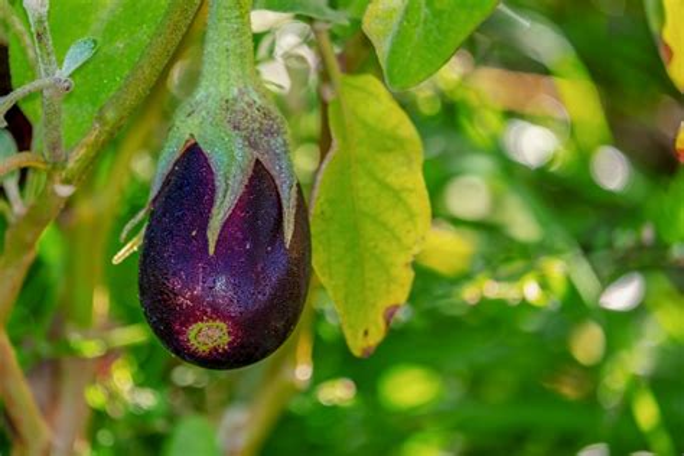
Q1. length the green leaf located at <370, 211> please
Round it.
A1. My estimate is 11 cm.

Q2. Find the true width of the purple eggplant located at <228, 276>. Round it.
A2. It measures about 6 cm.

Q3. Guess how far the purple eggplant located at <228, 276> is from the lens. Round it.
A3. It's about 87 cm away.

